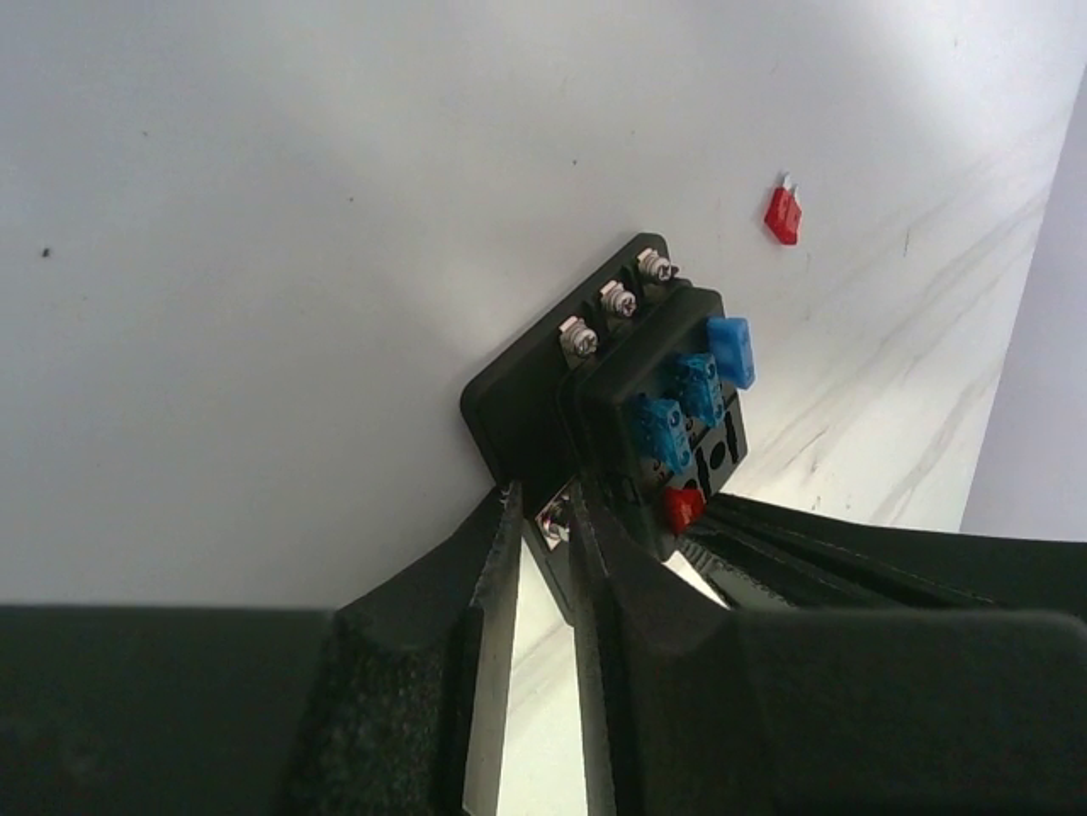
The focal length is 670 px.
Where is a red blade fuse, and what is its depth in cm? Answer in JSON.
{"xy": [783, 216], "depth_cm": 21.7}
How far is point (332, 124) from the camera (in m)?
0.106
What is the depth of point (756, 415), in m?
0.242
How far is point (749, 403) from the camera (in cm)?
23.6
